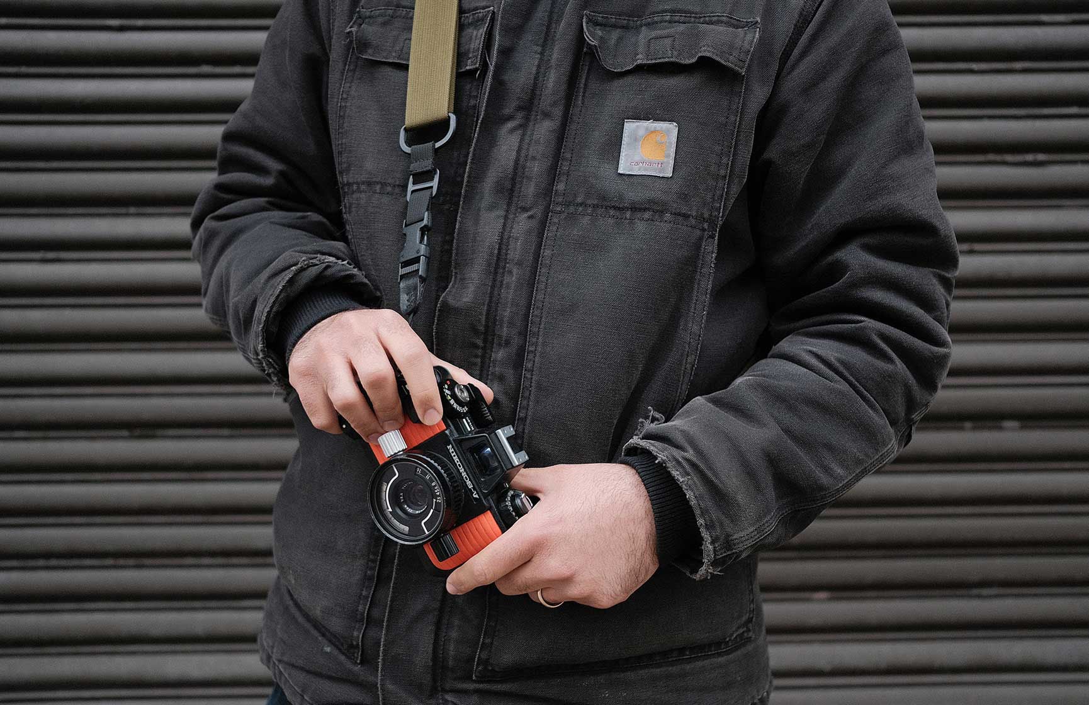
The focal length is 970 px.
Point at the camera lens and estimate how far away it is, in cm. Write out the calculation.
Position in the image: (414, 498)
Opposite edges: (378, 526), (452, 469)
Apparent size = sqrt((452 - 378)^2 + (526 - 469)^2) = 93 px
Actual size ≈ 6.3 cm
Depth = focal length * actual size / apparent size = 970 * 6.3 / 93 = 65.7 cm
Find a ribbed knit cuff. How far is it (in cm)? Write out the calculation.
Position in the image: (665, 507)
Opposite edges: (641, 450), (683, 551)
Apparent size = sqrt((683 - 641)^2 + (551 - 450)^2) = 109 px
Actual size ≈ 7.1 cm
Depth = focal length * actual size / apparent size = 970 * 7.1 / 109 = 63.2 cm
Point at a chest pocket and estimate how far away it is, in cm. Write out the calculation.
Position in the image: (661, 93)
Opposite edges: (613, 210), (698, 14)
Apparent size = sqrt((698 - 613)^2 + (210 - 14)^2) = 214 px
Actual size ≈ 15.4 cm
Depth = focal length * actual size / apparent size = 970 * 15.4 / 214 = 69.8 cm
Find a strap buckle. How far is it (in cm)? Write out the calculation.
Position in the image: (416, 247)
Opposite edges: (411, 271), (426, 210)
Apparent size = sqrt((426 - 411)^2 + (271 - 210)^2) = 63 px
Actual size ≈ 4.6 cm
Depth = focal length * actual size / apparent size = 970 * 4.6 / 63 = 70.8 cm
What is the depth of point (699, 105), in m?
0.698
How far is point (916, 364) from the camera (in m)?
0.680
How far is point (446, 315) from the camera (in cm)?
71.6
